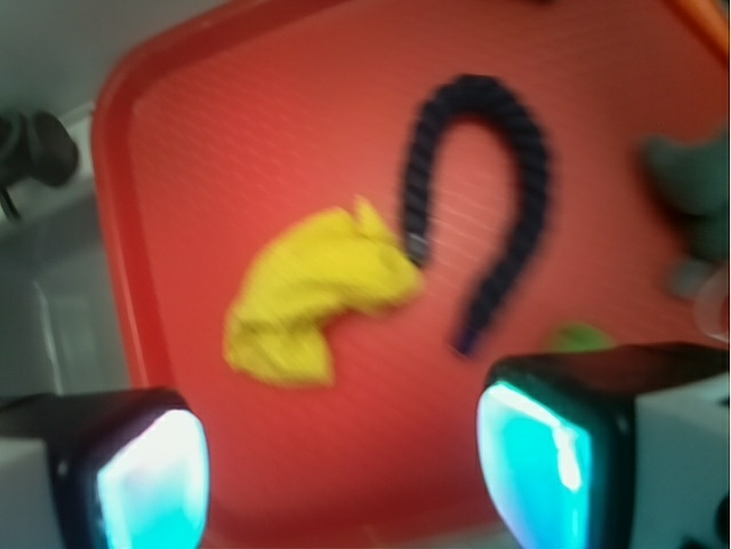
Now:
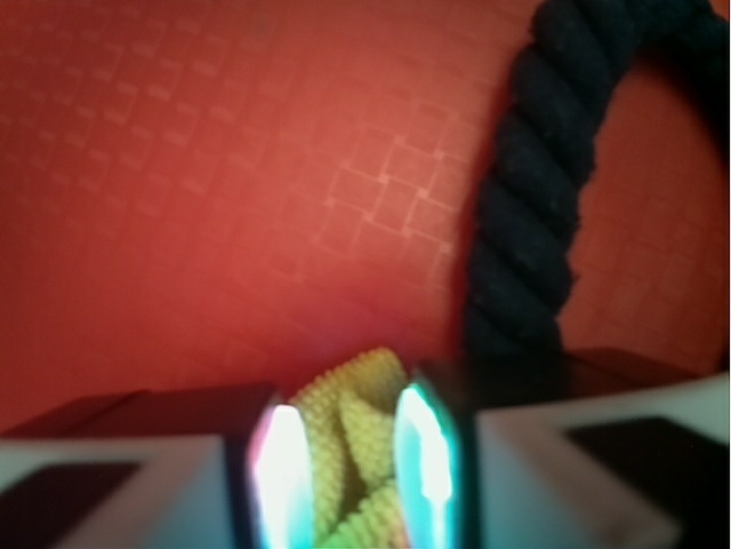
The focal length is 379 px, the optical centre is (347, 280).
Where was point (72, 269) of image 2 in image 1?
[215, 208]
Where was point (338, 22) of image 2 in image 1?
[356, 105]
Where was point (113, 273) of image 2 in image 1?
[237, 211]
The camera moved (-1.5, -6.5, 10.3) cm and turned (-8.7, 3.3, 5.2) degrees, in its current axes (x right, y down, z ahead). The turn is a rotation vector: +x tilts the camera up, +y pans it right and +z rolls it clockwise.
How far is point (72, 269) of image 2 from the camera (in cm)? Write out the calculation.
Match in image 1: (215, 208)
Lens distortion: too large to triangulate
Depth by eye ~ 10.7 cm
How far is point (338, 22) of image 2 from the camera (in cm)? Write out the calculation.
Match in image 1: (356, 105)
Lens distortion: too large to triangulate
Depth by eye ~ 9.4 cm
